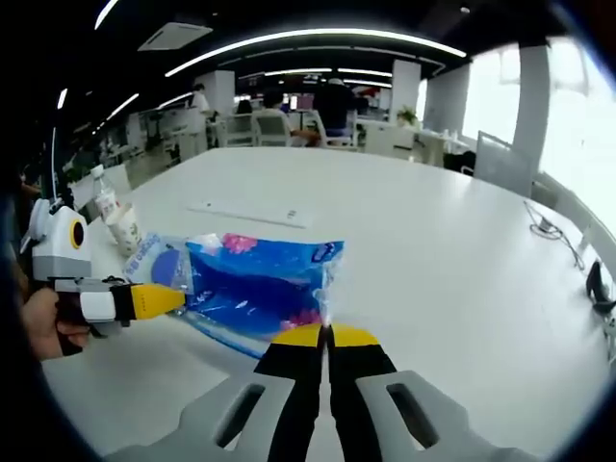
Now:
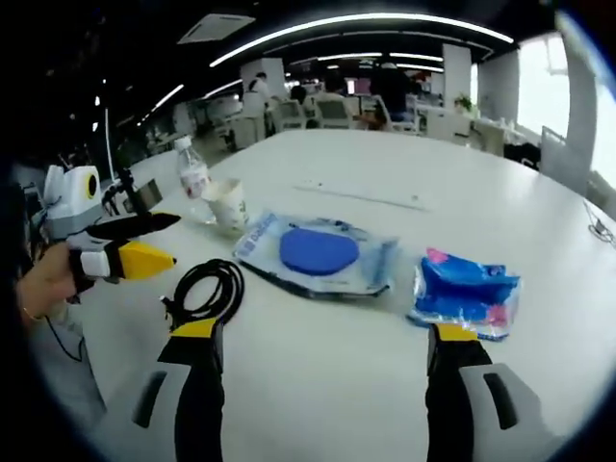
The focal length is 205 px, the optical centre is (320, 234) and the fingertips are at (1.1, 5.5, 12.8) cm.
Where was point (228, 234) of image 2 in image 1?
[124, 254]
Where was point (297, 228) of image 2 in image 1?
[172, 249]
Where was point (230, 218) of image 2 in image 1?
[125, 240]
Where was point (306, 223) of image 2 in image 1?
[180, 244]
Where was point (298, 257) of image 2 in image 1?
[163, 275]
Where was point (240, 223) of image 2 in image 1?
[132, 244]
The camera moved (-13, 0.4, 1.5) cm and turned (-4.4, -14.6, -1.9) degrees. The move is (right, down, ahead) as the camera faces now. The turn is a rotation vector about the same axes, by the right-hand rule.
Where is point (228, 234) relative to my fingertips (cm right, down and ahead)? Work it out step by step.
Match in image 1: (124, 254)
Lens distortion: too large to triangulate
Estimated depth ≈ 31.5 cm
Right of the camera ≈ -15.3 cm
Down from the camera ≈ 0.0 cm
Offset = (right, down, depth) − fingertips = (-15.3, 0.0, 31.5) − (1.1, 5.5, 12.8) = (-16.4, -5.5, 18.7) cm
Between the fingers? no
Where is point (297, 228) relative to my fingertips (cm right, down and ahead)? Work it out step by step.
Match in image 1: (172, 249)
Lens distortion: too large to triangulate
Estimated depth ≈ 30.2 cm
Right of the camera = (x − centre x) × depth / focal length = (297 − 320) × 30.2 / 205 = -3.4 cm
Down from the camera = (y − centre y) × depth / focal length = (228 − 234) × 30.2 / 205 = -0.9 cm
Offset = (right, down, depth) − fingertips = (-3.4, -0.9, 30.2) − (1.1, 5.5, 12.8) = (-4.5, -6.4, 17.4) cm
Between the fingers? no
